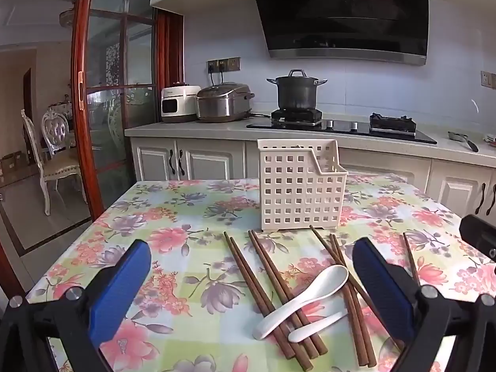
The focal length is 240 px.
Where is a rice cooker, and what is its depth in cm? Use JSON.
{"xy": [224, 103], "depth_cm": 124.2}
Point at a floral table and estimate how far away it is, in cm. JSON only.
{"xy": [158, 229], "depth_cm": 42.4}
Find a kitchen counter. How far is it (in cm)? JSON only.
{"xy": [214, 128], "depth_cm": 107.8}
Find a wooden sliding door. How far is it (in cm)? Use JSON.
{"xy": [91, 79], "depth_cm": 115.4}
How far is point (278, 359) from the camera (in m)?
0.185
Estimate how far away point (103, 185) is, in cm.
136.0
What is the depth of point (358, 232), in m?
0.401
